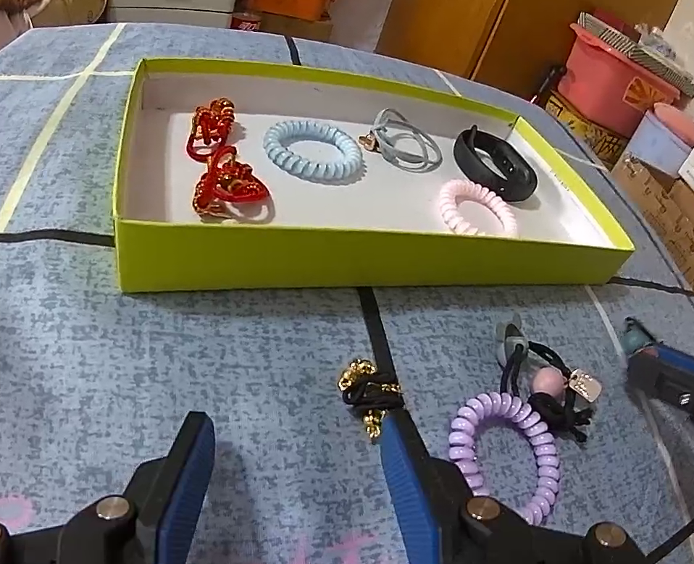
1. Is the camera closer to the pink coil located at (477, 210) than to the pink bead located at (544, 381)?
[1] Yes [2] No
2
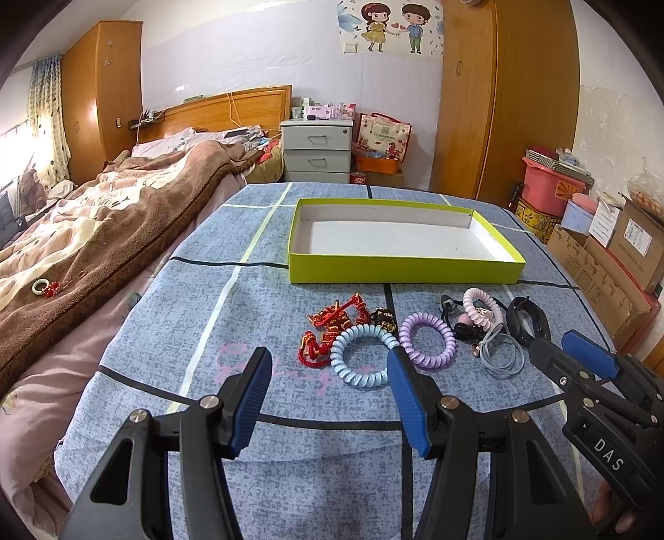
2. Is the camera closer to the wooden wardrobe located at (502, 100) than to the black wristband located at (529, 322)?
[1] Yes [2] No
2
